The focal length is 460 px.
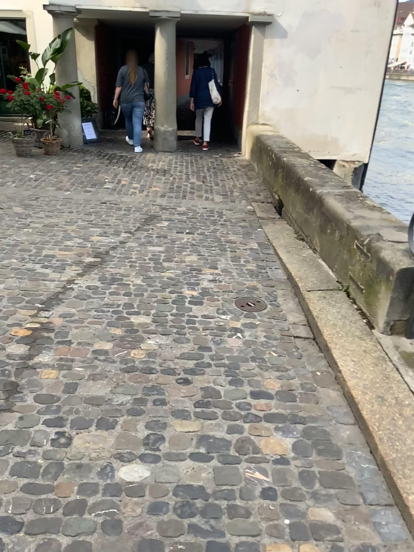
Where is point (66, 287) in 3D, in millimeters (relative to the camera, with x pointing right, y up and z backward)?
(-1003, -121, -3289)

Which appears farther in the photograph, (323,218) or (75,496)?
(323,218)

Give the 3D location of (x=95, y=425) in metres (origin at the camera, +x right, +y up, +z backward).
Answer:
(-0.50, -0.69, -2.05)

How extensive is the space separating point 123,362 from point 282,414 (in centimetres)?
90

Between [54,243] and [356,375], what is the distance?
280cm

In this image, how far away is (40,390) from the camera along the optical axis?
2.23m

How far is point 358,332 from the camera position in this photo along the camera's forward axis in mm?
2803

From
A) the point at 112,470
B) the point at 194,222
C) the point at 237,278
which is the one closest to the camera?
the point at 112,470

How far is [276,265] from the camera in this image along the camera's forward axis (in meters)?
3.95

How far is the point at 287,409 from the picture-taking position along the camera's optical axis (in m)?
2.24

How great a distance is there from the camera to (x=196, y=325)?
293 cm

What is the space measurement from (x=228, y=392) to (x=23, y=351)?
3.77 feet

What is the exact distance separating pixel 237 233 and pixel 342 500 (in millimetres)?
3200

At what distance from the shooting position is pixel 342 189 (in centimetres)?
418

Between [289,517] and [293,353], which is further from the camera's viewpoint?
[293,353]

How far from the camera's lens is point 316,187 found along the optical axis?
13.5ft

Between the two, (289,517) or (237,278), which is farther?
(237,278)

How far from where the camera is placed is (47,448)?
6.23ft

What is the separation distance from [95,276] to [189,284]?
73 centimetres

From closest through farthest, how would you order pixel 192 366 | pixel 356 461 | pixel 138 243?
1. pixel 356 461
2. pixel 192 366
3. pixel 138 243

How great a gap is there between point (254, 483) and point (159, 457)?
400mm

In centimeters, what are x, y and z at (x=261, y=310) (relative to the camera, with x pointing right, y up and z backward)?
(38, -28, -319)

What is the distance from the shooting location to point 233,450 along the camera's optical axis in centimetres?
196
